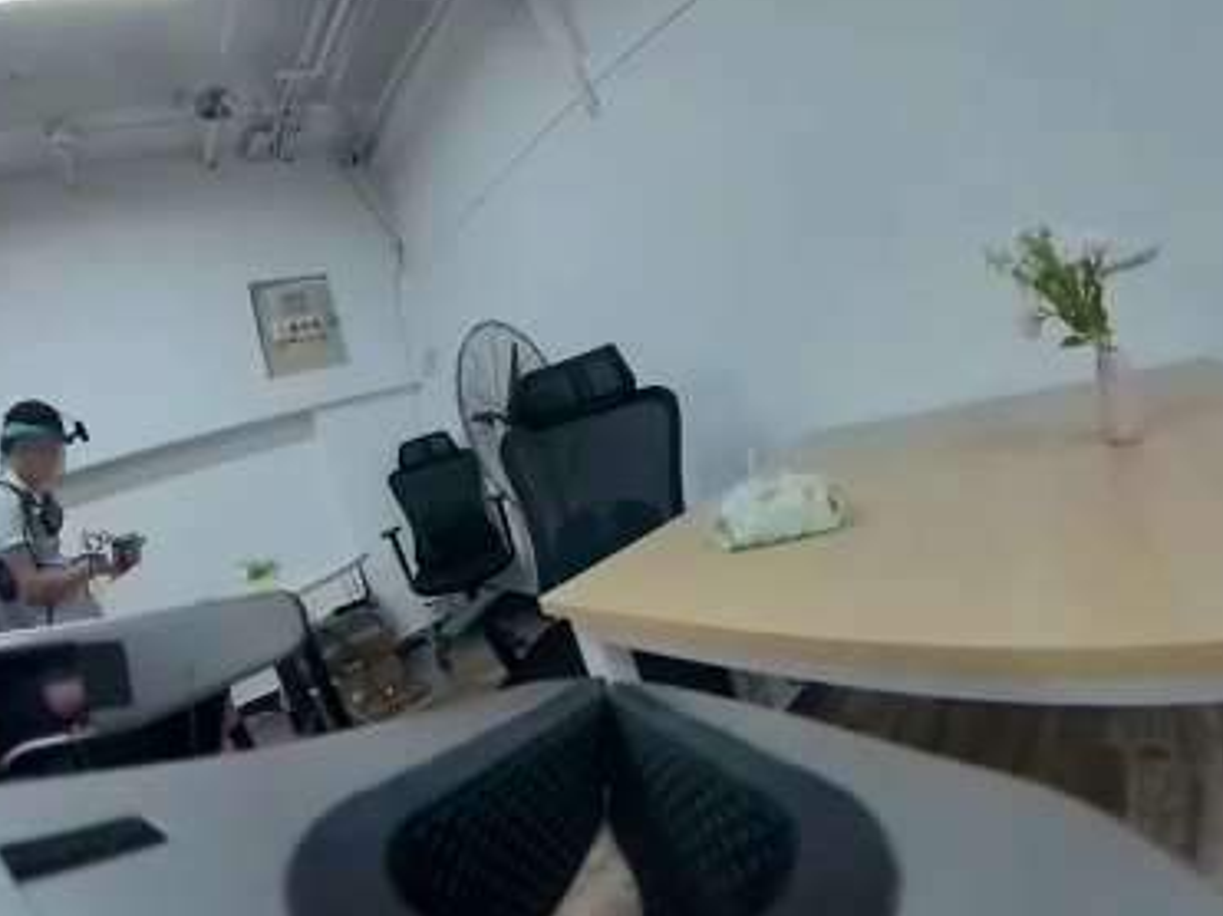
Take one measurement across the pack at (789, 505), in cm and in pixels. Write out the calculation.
True size ≈ 16.0 cm
Opposite edges: (714, 518), (837, 498)
Size in the image = √((837 − 714)² + (518 − 498)²) = 125 px
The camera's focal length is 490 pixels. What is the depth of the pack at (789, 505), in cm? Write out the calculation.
Depth = focal length × true size ÷ size in the image = 490 × 16.0 ÷ 125 = 62.7 cm
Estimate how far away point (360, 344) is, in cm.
260.0
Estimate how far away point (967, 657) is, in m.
0.303
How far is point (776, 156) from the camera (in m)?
1.218
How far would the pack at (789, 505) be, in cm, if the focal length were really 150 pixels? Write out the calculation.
Depth = focal length × true size ÷ size in the image = 150 × 16.0 ÷ 125 = 19.2 cm
